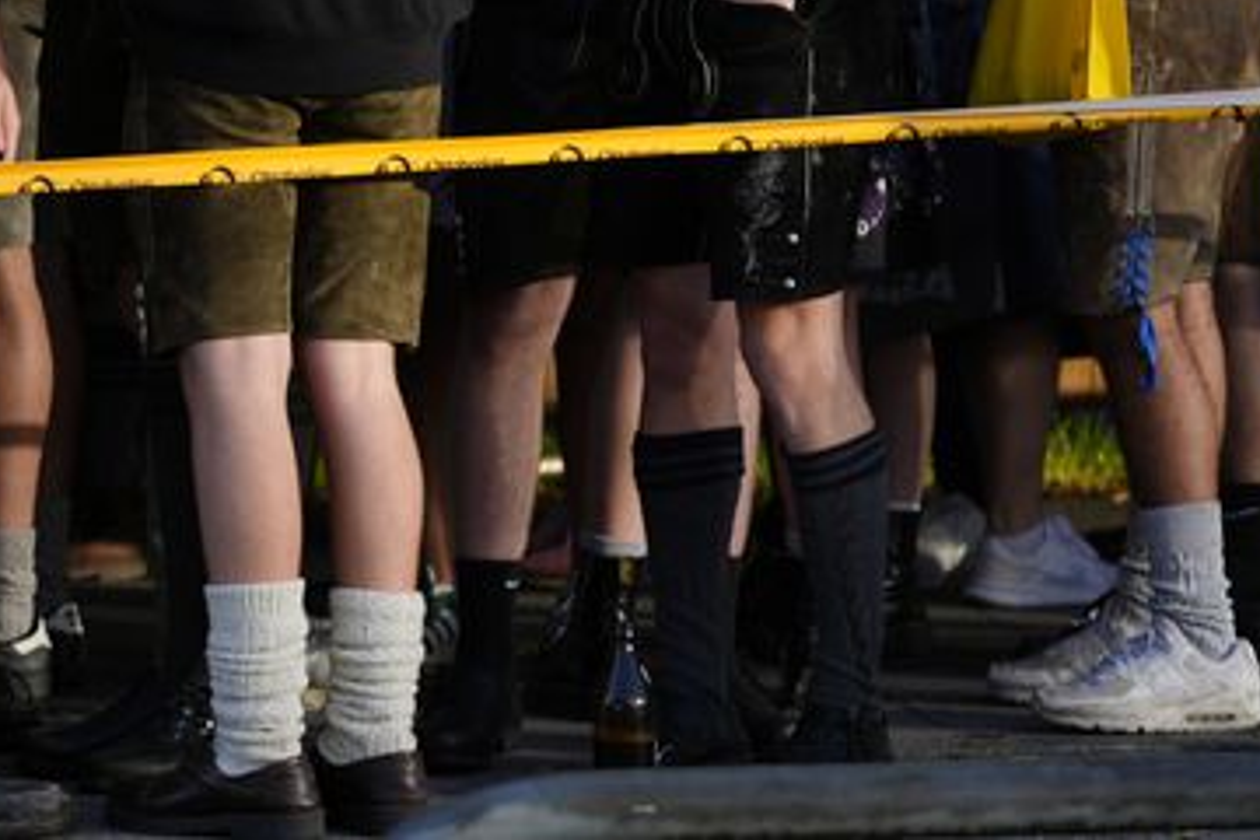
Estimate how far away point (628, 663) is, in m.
12.51
